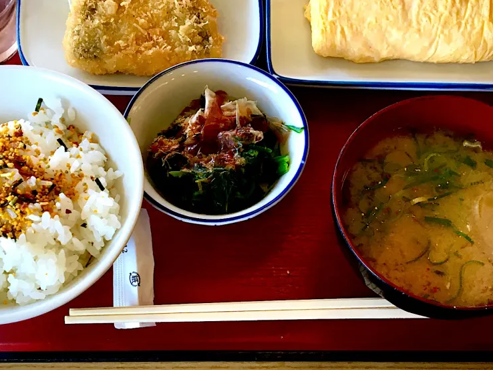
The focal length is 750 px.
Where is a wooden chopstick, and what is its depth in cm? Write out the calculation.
Position in the image: (244, 311)
Edge pixels: (65, 319), (420, 316)
Apparent size = sqrt((420 - 65)**2 + (319 - 316)**2) = 355 px
Actual size ~ 18.4 cm
Depth = focal length * actual size / apparent size = 750 * 18.4 / 355 = 38.9 cm
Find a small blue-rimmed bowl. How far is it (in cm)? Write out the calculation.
Position in the image: (237, 85)
Edge pixels: (137, 94), (306, 154)
Apparent size = sqrt((306 - 137)**2 + (154 - 94)**2) = 179 px
Actual size ~ 10.1 cm
Depth = focal length * actual size / apparent size = 750 * 10.1 / 179 = 42.3 cm
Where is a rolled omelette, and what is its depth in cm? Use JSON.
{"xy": [415, 10], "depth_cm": 46.2}
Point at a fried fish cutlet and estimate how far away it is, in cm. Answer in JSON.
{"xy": [139, 13], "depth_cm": 44.9}
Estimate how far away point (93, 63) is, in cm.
44.1
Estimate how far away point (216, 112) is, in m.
0.41
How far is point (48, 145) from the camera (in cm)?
39.7
